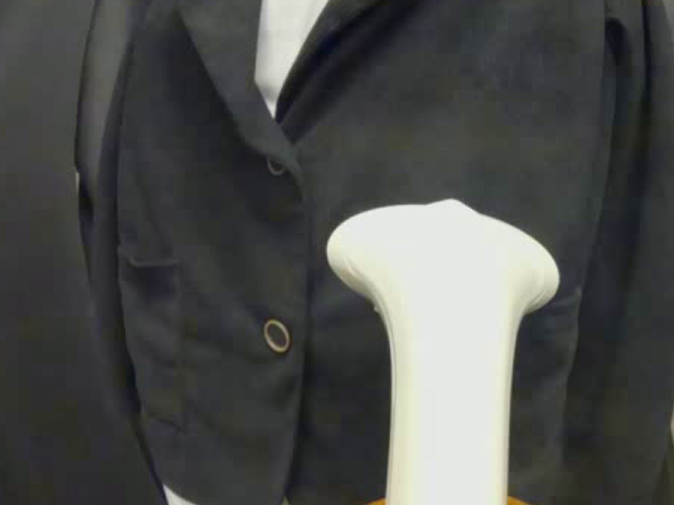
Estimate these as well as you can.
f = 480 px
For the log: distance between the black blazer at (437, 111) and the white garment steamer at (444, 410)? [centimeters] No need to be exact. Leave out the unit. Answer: 21
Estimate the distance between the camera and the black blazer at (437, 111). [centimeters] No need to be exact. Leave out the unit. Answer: 26
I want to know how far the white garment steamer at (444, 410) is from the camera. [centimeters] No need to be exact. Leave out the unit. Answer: 12
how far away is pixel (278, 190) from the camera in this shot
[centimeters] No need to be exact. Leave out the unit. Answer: 30
